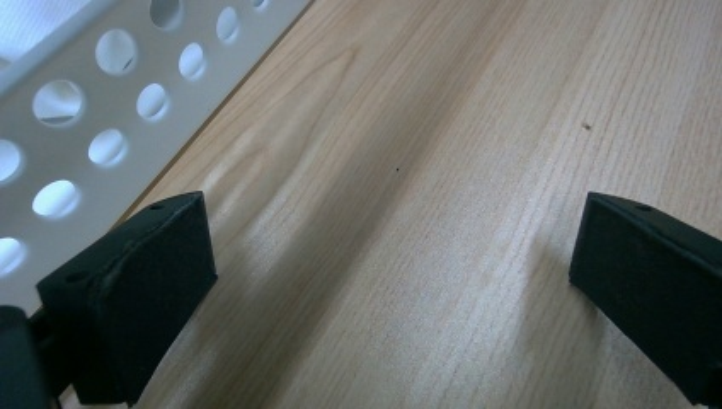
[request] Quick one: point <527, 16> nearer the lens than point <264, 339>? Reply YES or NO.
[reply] NO
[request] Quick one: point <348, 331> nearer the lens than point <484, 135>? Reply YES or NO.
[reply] YES
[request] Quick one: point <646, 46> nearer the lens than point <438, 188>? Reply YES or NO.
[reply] NO
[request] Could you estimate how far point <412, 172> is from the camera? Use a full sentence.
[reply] Measured from the camera, point <412, 172> is 0.112 meters away.
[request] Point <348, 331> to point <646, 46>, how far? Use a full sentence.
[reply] A straight line from point <348, 331> to point <646, 46> would be 0.144 meters long.
